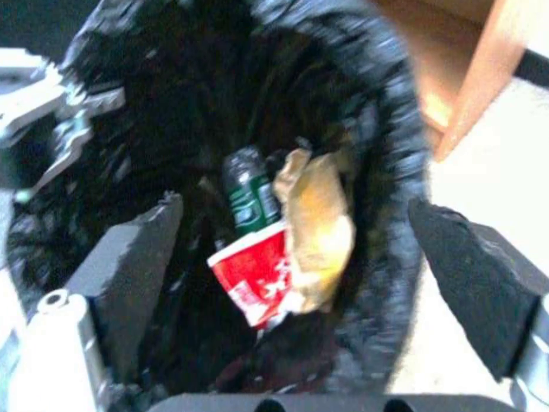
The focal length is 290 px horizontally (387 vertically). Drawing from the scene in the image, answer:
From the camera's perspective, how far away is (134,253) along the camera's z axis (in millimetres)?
86

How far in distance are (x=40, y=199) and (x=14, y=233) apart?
2.3 cm

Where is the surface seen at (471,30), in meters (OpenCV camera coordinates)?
(0.468, -0.313, 0.686)

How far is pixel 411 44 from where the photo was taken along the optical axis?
674mm

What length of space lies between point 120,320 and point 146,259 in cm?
1.8

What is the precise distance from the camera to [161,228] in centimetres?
10.4

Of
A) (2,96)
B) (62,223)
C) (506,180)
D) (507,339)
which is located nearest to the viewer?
(507,339)

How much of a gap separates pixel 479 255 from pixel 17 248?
25.7cm

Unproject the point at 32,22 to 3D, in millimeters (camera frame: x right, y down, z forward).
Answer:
(-367, -209, 436)

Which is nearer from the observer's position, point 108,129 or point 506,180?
point 108,129

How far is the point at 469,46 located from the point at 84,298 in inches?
32.08

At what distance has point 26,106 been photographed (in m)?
0.164

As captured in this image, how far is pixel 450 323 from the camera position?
1.436ft

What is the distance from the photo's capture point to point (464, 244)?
9.1 cm

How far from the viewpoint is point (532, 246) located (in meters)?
0.486

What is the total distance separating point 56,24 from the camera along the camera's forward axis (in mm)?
457

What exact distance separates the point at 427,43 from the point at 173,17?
64.6 centimetres

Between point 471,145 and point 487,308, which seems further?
point 471,145

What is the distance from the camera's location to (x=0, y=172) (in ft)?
0.535

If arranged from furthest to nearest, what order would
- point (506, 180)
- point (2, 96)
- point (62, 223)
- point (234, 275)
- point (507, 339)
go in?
point (506, 180) → point (234, 275) → point (62, 223) → point (2, 96) → point (507, 339)

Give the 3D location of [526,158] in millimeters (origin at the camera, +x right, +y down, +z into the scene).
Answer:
(505, -71, 577)

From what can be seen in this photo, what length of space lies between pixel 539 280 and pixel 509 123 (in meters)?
0.723

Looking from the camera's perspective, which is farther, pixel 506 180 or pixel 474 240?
pixel 506 180
